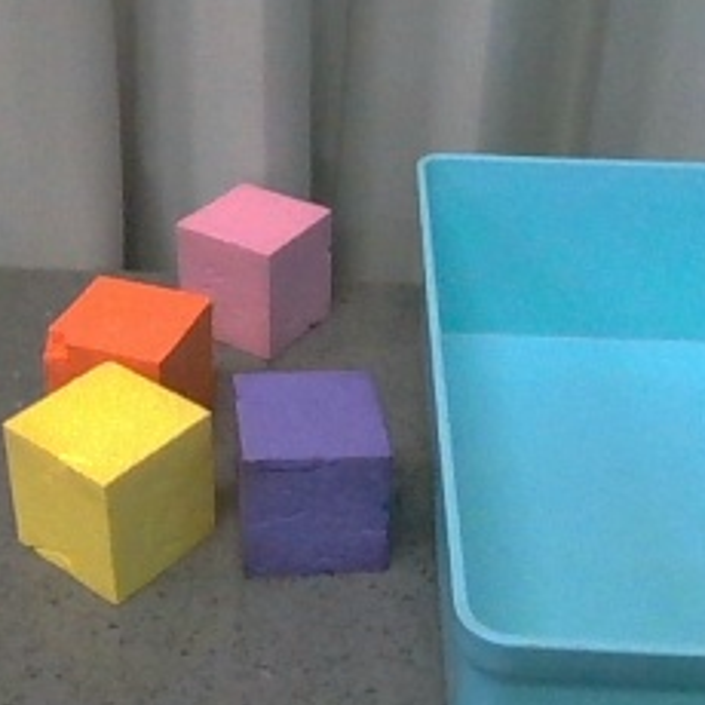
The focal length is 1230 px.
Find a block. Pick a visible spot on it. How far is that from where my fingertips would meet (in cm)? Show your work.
Where the fingertips would meet: at (340, 577), depth: about 10.0 cm
Block: at (108, 458), depth: about 46.3 cm
Ahead = object depth - fingertip depth = 46.3 - 10.0 = 36.3 cm
Right of the fingertips: about -5.9 cm
Down from the fingertips: about 3.6 cm
Distance = sqrt(ahead^2 + right^2 + down^2) = sqrt(36.3^2 + (-5.9)^2 + 3.6^2) = 37.0 cm
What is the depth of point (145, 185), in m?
0.73
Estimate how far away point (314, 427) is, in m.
0.48
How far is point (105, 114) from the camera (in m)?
0.69
